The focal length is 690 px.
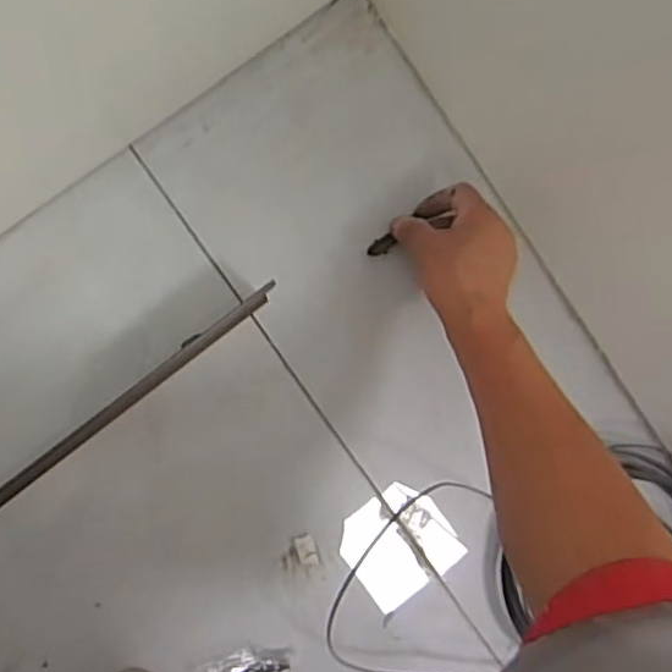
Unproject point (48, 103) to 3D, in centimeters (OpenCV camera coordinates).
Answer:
(-21.9, -17.7, 51.0)

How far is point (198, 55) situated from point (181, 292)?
19.2 centimetres

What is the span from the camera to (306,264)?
0.608 meters

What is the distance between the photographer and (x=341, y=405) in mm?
617

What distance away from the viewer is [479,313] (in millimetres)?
508

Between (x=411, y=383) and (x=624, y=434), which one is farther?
(x=624, y=434)

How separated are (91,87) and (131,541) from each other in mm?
369

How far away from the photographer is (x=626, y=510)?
1.328ft

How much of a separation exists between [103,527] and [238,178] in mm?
315

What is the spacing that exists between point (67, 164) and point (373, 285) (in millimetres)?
275

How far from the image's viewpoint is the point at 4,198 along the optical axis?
0.512 metres

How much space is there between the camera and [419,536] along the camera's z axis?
0.644 m

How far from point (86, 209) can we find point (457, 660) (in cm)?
50.9

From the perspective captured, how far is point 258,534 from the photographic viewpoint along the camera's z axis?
59.6 centimetres

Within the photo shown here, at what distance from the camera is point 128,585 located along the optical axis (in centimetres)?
55.8

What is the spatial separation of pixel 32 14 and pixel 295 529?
17.95 inches

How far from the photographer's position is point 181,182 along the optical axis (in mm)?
572

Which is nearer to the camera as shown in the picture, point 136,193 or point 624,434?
point 136,193

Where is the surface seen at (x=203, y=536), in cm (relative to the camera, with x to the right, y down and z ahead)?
(-11.6, 17.5, 58.3)

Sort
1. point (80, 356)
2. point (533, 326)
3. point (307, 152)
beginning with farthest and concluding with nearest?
point (533, 326)
point (307, 152)
point (80, 356)

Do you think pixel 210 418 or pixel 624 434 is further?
pixel 624 434

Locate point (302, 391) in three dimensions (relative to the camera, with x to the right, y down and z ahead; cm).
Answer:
(-3.2, 4.9, 60.7)

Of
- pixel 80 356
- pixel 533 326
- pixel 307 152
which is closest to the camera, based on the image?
pixel 80 356
